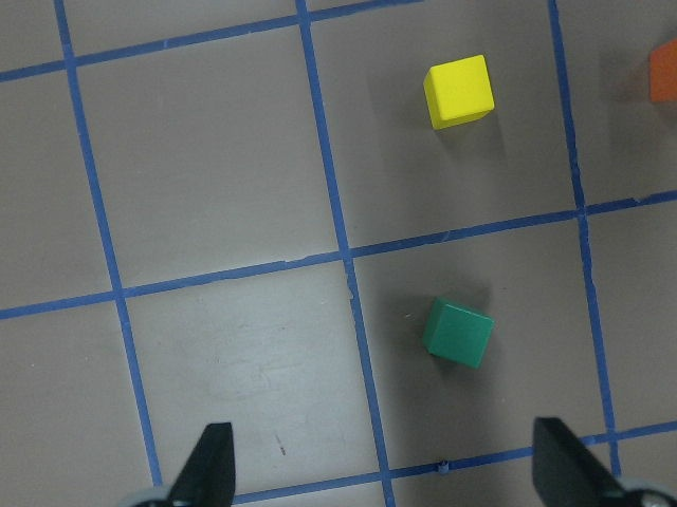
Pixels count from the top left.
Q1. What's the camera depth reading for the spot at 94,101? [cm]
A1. 49.5

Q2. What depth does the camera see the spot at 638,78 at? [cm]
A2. 48.6

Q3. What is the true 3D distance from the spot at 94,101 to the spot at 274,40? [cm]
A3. 19.2

